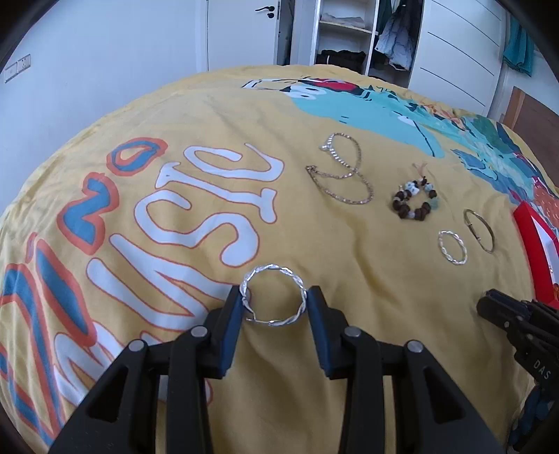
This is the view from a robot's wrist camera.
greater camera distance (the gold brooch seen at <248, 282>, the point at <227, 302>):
Not in the image
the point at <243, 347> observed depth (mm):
101
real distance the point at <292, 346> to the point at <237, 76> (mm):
731
